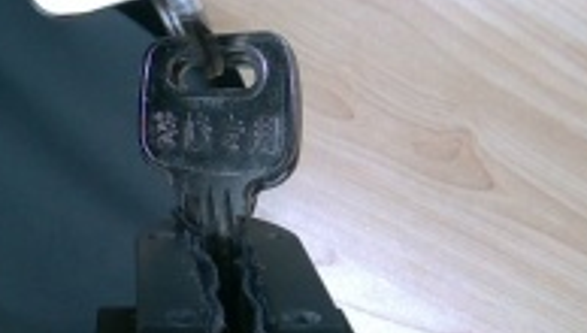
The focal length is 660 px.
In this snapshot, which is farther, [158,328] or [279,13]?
[279,13]

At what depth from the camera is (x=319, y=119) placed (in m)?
0.287

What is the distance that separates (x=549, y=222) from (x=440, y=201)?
0.159ft

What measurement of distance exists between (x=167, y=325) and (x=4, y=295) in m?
0.184

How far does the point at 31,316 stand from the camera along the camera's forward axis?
0.235 metres

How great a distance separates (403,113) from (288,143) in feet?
0.656

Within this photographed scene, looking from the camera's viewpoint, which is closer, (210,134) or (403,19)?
(210,134)

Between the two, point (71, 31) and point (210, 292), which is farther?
point (71, 31)

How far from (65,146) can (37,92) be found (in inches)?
0.99

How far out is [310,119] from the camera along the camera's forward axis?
28.6cm

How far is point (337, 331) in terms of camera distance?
8.2cm

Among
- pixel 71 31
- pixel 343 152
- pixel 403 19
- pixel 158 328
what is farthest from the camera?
pixel 403 19

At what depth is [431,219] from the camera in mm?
290

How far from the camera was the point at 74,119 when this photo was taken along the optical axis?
256 millimetres

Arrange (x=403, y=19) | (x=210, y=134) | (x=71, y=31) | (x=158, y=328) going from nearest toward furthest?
(x=158, y=328)
(x=210, y=134)
(x=71, y=31)
(x=403, y=19)

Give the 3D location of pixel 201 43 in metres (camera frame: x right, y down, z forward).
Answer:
(-0.014, -0.019, 0.102)

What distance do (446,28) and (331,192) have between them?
9.1cm

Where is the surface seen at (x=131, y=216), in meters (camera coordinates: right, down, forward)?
(-0.064, 0.019, 0.254)

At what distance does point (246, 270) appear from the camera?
0.098m

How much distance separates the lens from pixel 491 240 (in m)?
0.295

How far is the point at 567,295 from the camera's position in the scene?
299mm

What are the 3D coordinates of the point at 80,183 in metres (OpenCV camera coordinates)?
(-0.084, 0.006, 0.251)

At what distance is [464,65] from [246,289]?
0.785 ft
